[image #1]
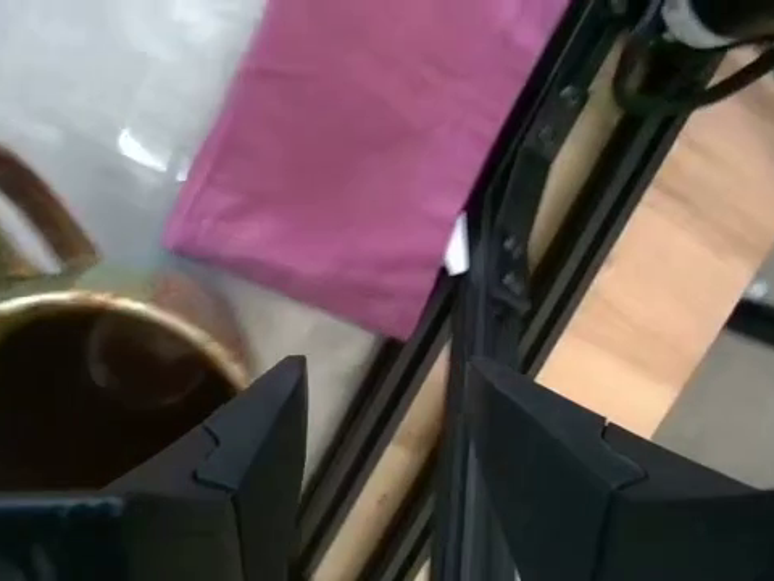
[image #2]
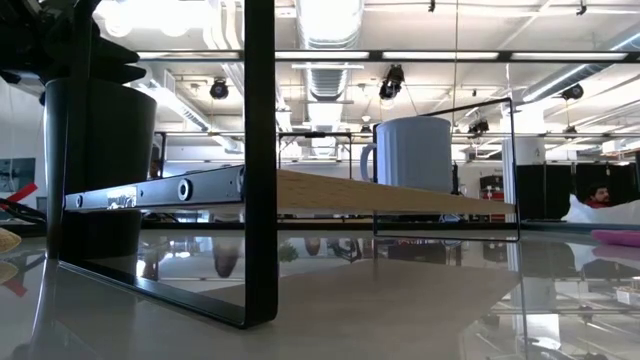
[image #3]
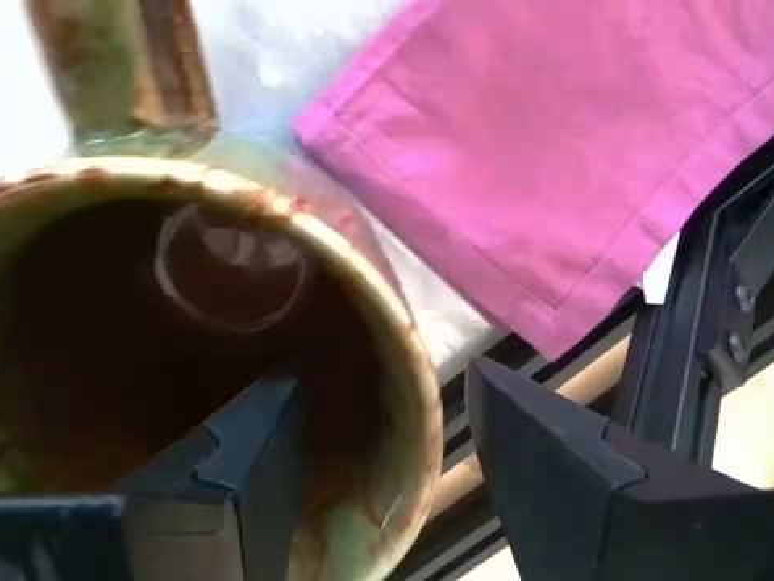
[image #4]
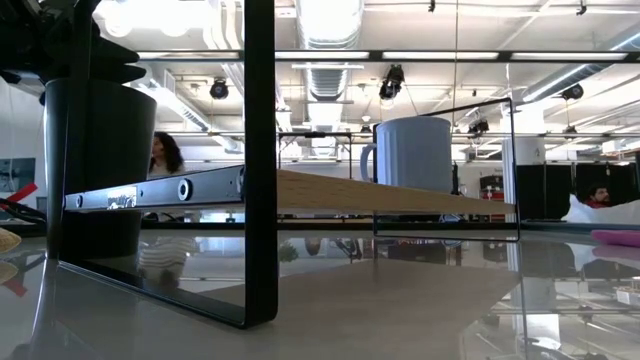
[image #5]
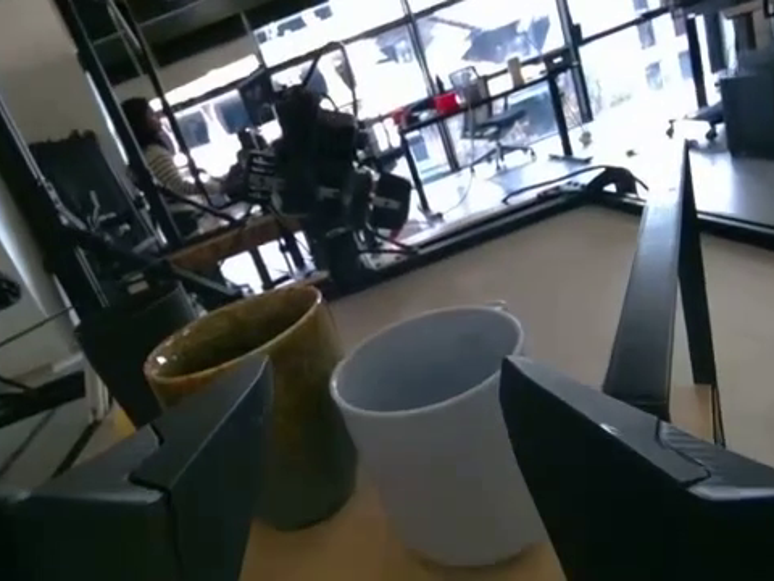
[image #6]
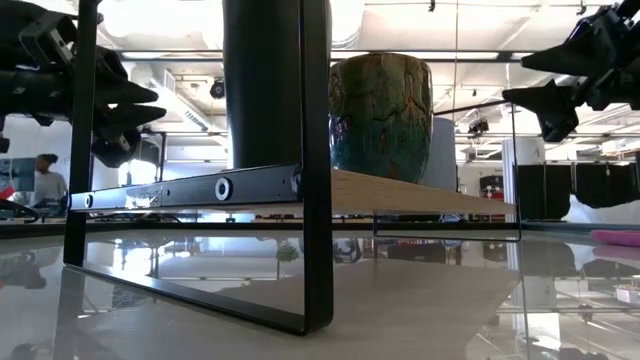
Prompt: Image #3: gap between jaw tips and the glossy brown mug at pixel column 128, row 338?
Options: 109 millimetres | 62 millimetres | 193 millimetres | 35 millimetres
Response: 109 millimetres

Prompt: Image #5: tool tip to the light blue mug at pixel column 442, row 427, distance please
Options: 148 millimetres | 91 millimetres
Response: 91 millimetres

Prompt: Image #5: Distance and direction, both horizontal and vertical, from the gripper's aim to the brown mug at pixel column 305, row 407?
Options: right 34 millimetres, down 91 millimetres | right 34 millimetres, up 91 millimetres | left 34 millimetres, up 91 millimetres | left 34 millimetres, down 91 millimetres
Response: left 34 millimetres, down 91 millimetres

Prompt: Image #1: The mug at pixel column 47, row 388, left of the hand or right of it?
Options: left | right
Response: left

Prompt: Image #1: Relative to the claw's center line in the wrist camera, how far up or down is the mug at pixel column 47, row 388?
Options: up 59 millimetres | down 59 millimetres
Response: down 59 millimetres

